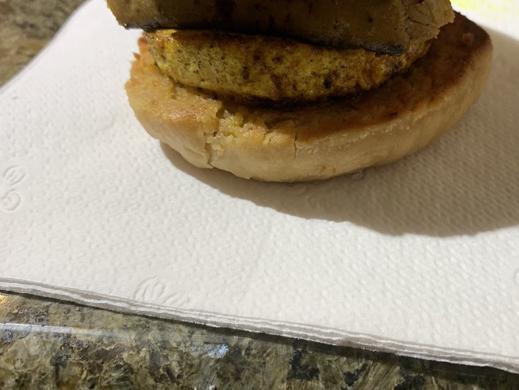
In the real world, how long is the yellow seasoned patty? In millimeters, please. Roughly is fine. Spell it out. sixty-nine millimetres
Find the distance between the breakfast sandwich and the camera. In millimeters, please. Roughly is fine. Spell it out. two hundred two millimetres
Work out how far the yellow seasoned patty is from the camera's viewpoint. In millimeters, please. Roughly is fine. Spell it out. two hundred eight millimetres
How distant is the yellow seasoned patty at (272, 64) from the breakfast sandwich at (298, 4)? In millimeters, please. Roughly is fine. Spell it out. seventeen millimetres
